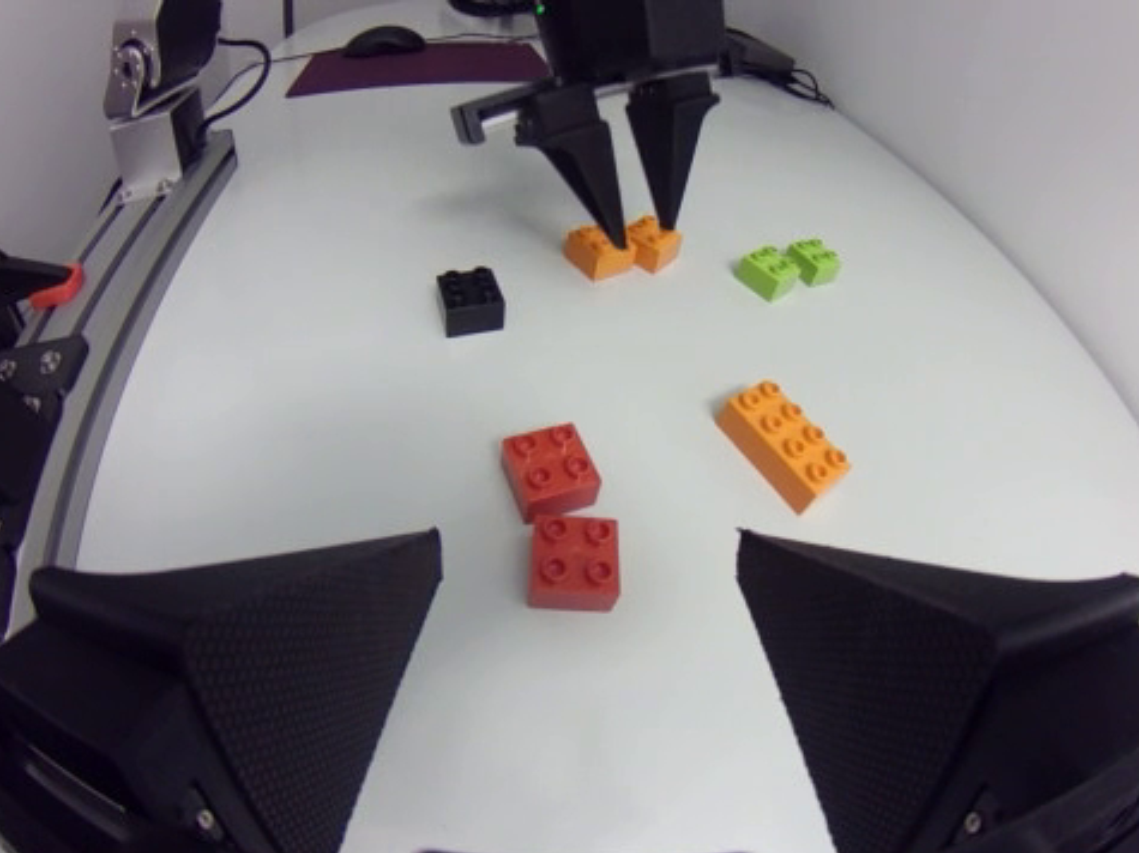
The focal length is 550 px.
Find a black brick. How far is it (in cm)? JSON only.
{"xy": [471, 298], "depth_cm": 27.2}
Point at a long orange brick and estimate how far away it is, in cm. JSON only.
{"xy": [785, 444], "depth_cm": 24.3}
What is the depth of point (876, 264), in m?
0.430
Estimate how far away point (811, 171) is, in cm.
55.5
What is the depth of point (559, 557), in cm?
18.8
